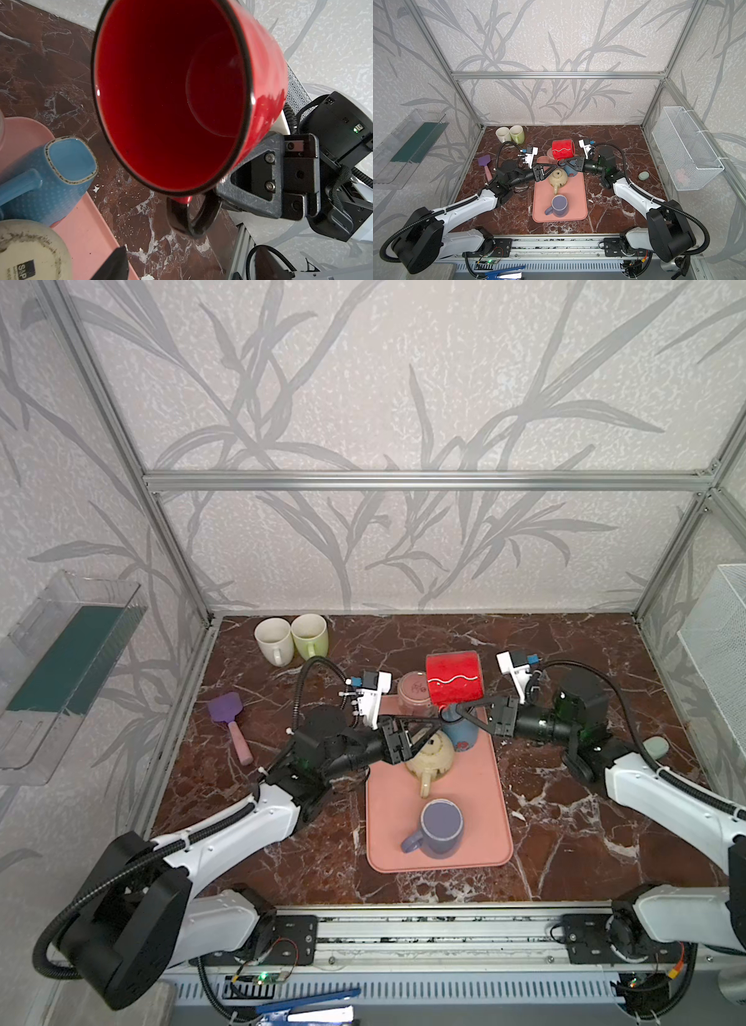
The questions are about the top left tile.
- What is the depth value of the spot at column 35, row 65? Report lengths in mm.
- 380 mm
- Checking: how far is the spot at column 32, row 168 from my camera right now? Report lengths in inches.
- 7.8 in
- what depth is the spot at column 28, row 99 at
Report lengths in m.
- 0.338 m
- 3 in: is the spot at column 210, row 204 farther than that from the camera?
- Yes
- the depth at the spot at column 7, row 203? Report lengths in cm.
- 20.6 cm
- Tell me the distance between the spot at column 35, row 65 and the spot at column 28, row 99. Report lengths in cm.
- 7.9 cm
